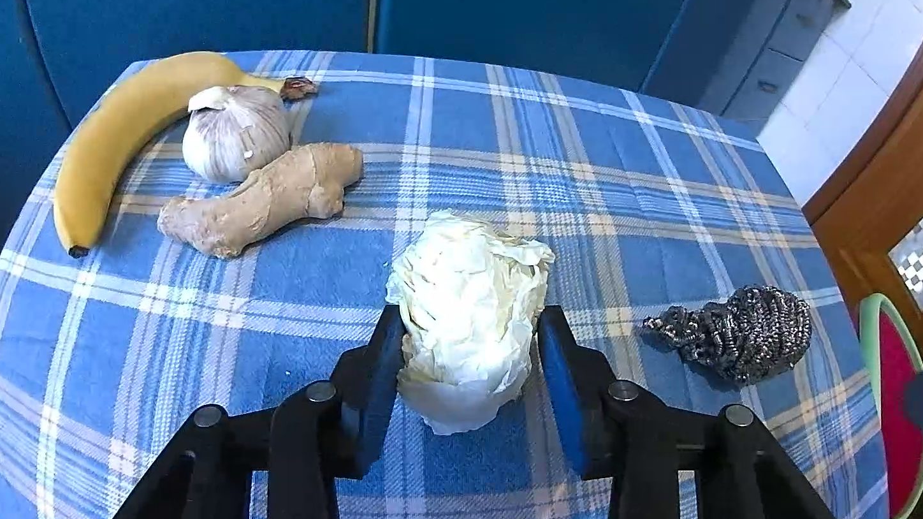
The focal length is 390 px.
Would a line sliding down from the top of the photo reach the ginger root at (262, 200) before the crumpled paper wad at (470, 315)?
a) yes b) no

a

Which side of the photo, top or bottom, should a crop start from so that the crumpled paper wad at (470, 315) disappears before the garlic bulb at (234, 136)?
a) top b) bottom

b

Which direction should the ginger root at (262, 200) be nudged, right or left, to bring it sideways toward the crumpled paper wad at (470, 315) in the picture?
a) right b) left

a

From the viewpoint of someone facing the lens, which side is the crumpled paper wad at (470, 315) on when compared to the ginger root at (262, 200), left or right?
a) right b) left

b

